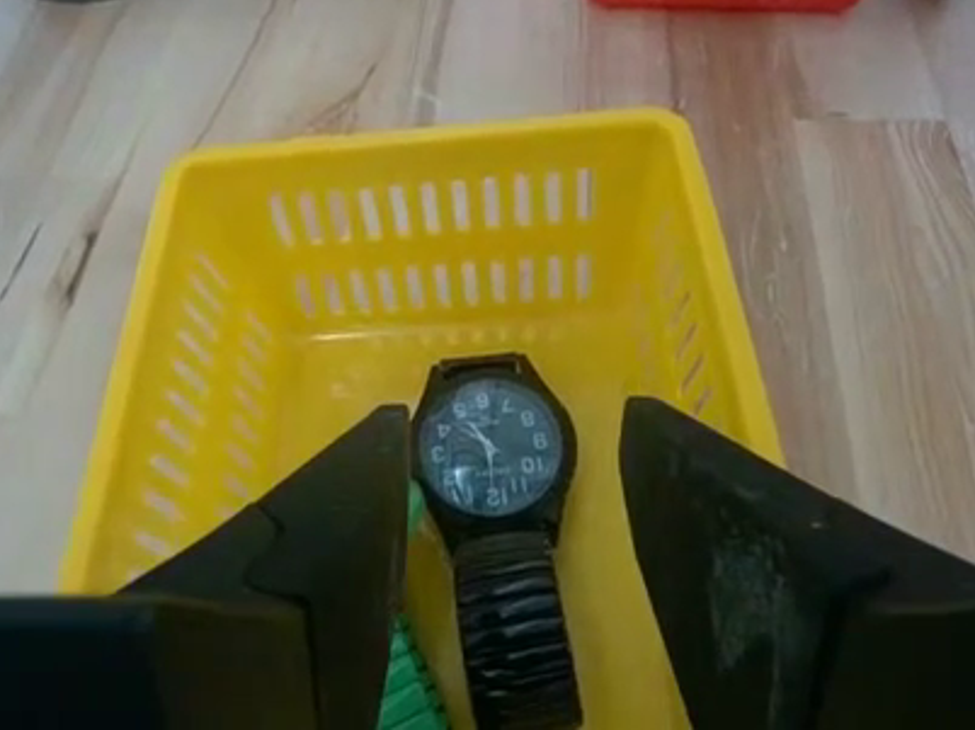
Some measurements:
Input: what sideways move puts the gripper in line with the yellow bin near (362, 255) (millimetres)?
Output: Left 32 millimetres
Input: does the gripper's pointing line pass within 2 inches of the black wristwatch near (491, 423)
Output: Yes
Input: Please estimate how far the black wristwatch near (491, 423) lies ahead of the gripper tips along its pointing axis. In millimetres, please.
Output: 54 millimetres
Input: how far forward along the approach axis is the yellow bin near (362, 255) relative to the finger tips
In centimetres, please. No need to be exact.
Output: 9 centimetres
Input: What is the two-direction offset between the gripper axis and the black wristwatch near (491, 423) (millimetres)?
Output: Left 2 millimetres, down 27 millimetres
